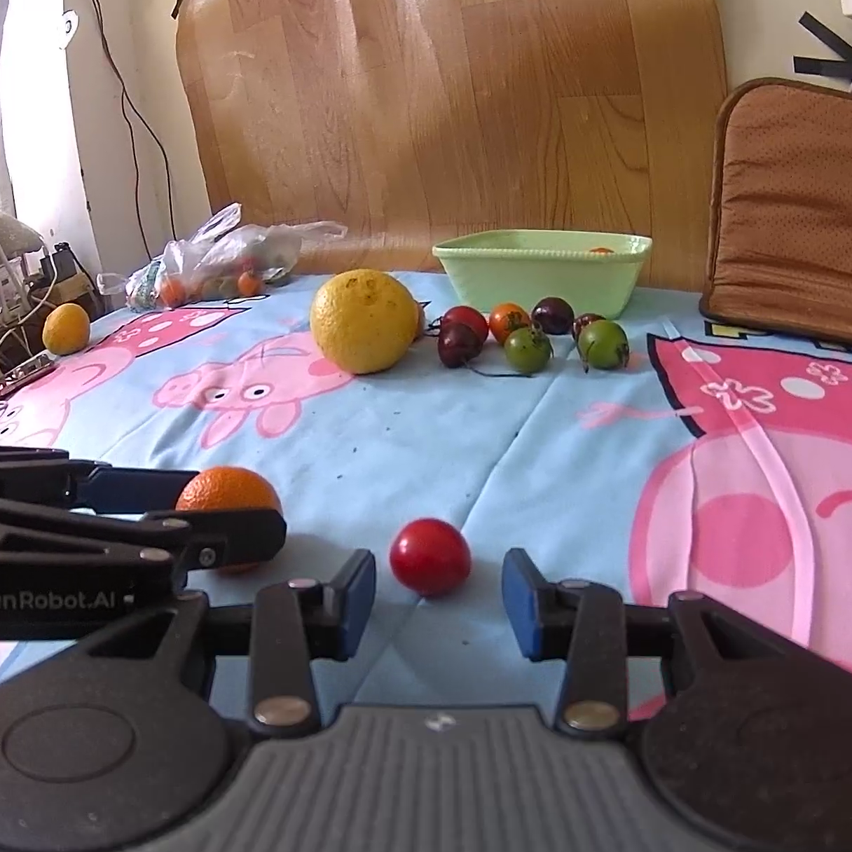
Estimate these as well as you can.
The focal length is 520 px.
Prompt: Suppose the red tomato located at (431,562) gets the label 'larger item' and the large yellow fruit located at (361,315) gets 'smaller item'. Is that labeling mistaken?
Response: yes

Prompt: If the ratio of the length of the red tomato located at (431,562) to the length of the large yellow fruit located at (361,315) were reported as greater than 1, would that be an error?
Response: yes

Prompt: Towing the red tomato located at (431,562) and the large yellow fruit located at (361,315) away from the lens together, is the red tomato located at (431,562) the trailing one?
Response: yes

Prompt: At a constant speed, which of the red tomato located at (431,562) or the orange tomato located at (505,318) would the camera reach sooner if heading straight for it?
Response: the red tomato

